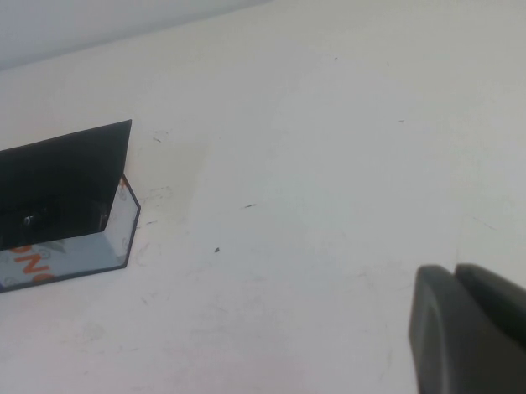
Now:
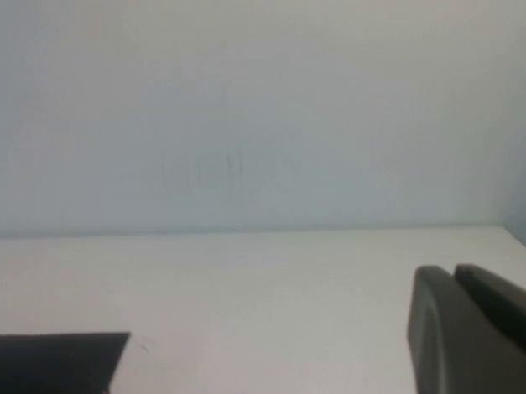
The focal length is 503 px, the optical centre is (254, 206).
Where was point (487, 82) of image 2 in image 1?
out of view
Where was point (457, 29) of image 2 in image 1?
out of view
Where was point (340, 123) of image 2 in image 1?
out of view
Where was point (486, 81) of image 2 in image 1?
out of view
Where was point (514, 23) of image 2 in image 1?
out of view
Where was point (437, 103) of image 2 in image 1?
out of view
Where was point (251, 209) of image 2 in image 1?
out of view
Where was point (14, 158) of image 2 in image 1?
out of view
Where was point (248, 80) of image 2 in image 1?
out of view
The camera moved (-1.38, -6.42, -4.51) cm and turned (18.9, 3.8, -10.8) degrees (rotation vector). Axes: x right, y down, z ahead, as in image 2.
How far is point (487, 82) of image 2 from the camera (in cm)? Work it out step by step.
In image 1: out of view, so can't triangulate
Depth by eye: about 60.2 cm
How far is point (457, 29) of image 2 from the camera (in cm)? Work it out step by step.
In image 1: out of view, so can't triangulate
Depth by eye: about 57.5 cm
